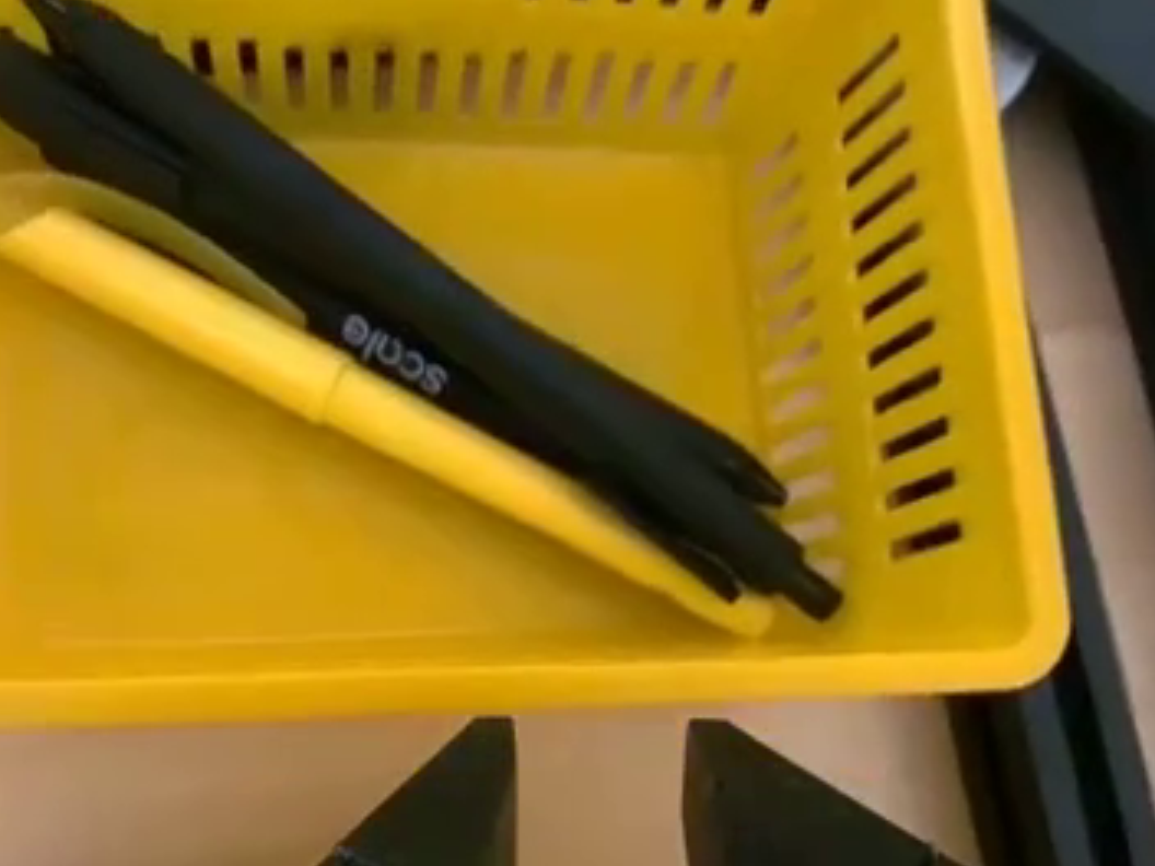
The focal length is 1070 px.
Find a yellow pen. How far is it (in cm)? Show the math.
Position in the image: (54, 244)
Endpoints: (19, 223), (769, 623)
Span in pixels = √((769 - 19)² + (623 - 223)²) = 850 px
True span ≈ 12.9 cm
Distance = focal length × true span / span in pixels = 1070 × 12.9 / 850 = 16.2 cm
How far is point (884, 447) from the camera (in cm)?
15.2
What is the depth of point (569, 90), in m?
0.177
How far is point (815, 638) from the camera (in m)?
0.165
